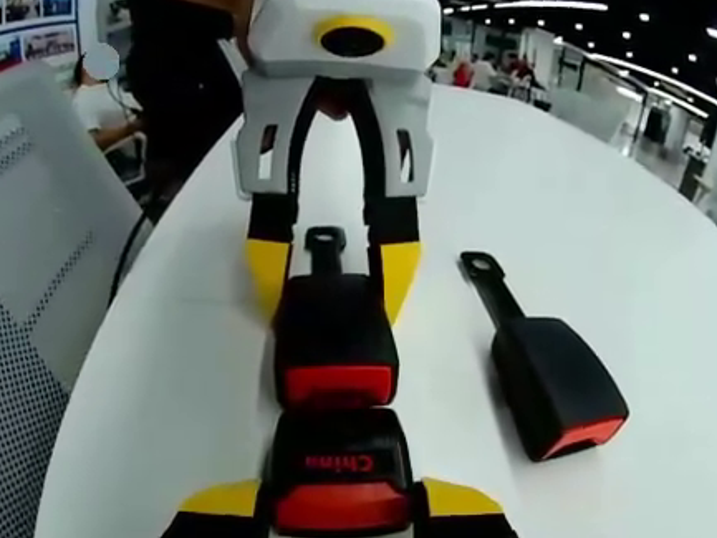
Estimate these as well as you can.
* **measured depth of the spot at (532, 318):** 17 cm
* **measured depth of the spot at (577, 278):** 25 cm
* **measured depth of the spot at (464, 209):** 32 cm
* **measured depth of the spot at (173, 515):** 10 cm
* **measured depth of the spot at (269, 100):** 16 cm
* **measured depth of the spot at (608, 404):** 12 cm
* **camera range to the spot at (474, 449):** 14 cm
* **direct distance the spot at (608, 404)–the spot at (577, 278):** 16 cm
